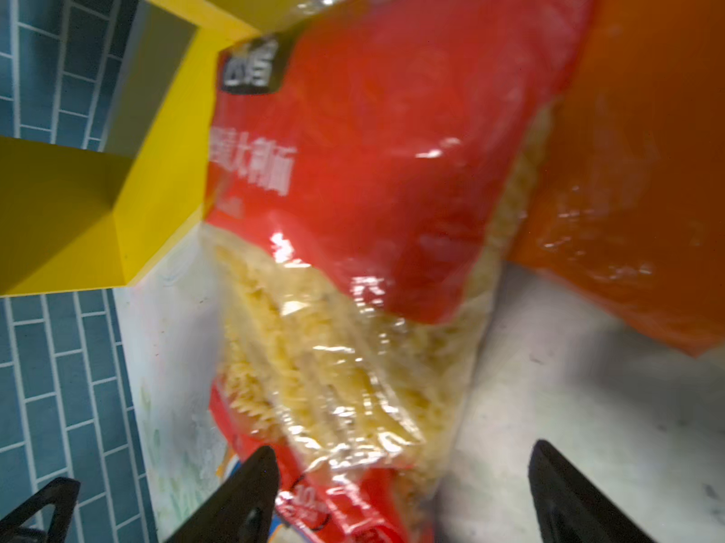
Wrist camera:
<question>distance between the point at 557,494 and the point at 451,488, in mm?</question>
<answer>Between the point at 557,494 and the point at 451,488, the distance is 88 millimetres.</answer>
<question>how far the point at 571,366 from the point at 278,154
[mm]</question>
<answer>A string stretched from the point at 571,366 to the point at 278,154 would measure 122 millimetres.</answer>
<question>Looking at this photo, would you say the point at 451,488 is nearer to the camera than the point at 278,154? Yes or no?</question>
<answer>no</answer>
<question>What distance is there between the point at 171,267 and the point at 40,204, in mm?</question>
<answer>The actual distance between the point at 171,267 and the point at 40,204 is close to 222 millimetres.</answer>
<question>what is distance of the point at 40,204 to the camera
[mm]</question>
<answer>The scene depth at the point at 40,204 is 467 millimetres.</answer>
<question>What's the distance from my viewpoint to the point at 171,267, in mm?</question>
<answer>The distance from the camera to the point at 171,267 is 400 millimetres.</answer>
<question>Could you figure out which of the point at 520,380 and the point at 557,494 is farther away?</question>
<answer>Out of the point at 520,380 and the point at 557,494, the one further from the camera is the point at 520,380.</answer>
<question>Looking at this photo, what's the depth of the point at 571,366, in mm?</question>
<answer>Relative to the camera, the point at 571,366 sits at a depth of 103 millimetres.</answer>
